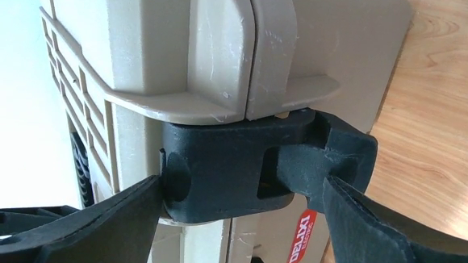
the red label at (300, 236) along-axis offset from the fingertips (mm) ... 38
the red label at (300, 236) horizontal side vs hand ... right
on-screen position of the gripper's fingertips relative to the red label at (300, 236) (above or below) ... above
